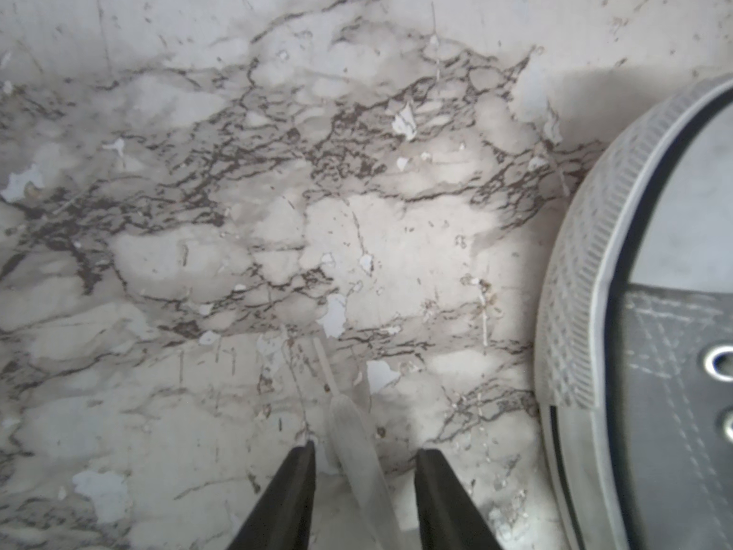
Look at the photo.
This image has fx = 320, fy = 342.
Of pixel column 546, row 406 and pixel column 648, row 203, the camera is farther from pixel column 546, row 406.
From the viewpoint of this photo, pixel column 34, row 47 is 0.100 m away.
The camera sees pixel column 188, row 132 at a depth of 0.103 m.
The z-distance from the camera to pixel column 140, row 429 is 0.094 m.
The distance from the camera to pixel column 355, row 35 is 0.113 m.
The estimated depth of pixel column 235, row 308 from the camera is 0.100 m.
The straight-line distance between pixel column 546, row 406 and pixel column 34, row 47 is 0.193 m.
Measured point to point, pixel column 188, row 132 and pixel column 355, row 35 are 0.065 m apart.
